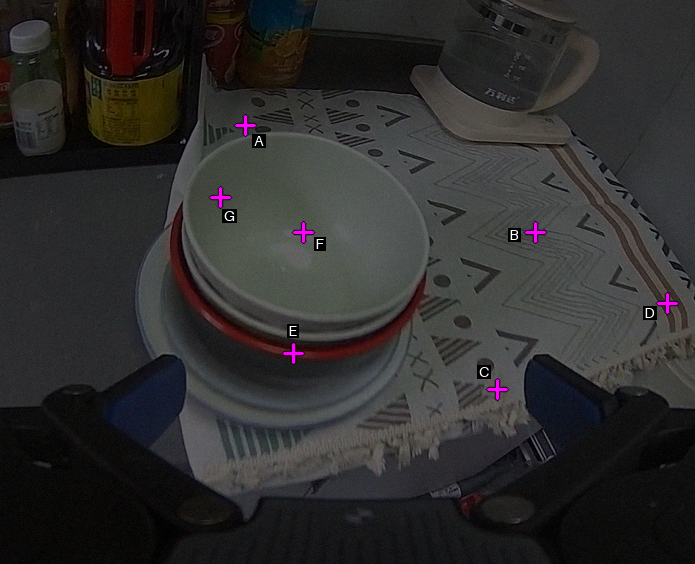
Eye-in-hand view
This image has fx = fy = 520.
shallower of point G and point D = Point G
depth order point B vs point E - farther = Point B
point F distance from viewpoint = 371 millimetres
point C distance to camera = 419 millimetres
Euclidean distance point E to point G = 116 millimetres
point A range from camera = 547 millimetres
